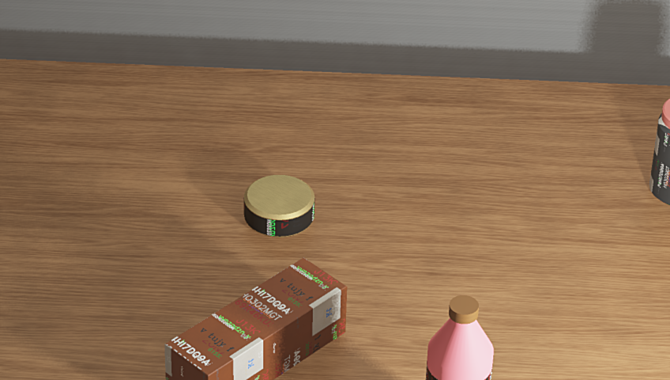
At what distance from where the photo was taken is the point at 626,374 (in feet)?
7.992

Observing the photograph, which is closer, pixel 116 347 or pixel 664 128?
pixel 116 347

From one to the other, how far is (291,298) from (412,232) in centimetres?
25.8

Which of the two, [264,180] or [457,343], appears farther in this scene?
[264,180]

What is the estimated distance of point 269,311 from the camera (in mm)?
2399

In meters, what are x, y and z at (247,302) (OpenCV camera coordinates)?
(-0.096, 0.124, 2.410)

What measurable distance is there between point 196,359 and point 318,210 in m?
0.375

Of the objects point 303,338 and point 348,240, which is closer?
point 303,338

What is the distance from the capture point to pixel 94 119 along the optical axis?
2784 millimetres

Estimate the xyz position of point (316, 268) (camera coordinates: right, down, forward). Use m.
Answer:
(-0.021, 0.089, 2.457)

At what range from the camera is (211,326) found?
7.801 feet

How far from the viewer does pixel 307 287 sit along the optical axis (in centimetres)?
243.2

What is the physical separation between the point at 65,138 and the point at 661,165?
0.745m

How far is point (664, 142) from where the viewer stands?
262.2cm

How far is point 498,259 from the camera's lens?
2.586m

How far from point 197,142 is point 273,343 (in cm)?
44.7

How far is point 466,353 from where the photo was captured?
2225 mm
